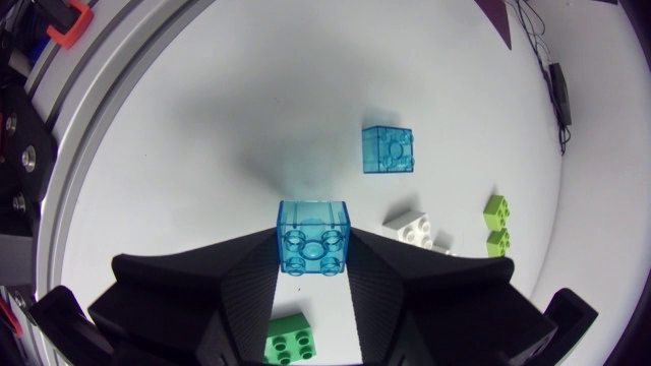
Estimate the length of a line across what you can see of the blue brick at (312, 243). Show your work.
Actual size ≈ 3.3 cm
Edges: (312, 273), (314, 202)
Apparent size = sqrt((314 - 312)^2 + (273 - 202)^2) = 71 px
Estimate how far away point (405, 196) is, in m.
0.17
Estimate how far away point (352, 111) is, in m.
0.16
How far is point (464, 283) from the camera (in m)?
0.04
